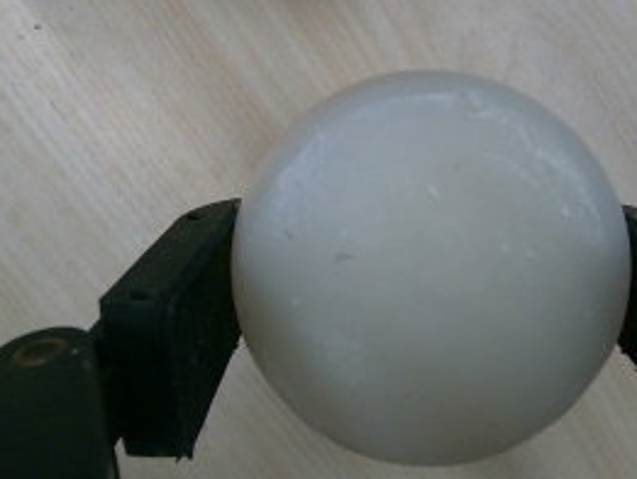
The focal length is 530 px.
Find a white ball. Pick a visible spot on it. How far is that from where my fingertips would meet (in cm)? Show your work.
Where the fingertips would meet: at (416, 233), depth ≈ 11.2 cm
White ball: at (430, 255), depth ≈ 7.6 cm
Ahead = object depth − fingertip depth = 7.6 − 11.2 = -3.6 cm
Right of the fingertips ≈ -0.1 cm
Down from the fingertips ≈ 0.1 cm
Straight-line distance = √(ahead² + right² + down²) = √((-3.6)² + (-0.1)² + 0.1²) = 3.6 cm
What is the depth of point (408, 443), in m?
0.081
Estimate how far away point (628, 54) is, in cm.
14.9
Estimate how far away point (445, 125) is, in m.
0.075
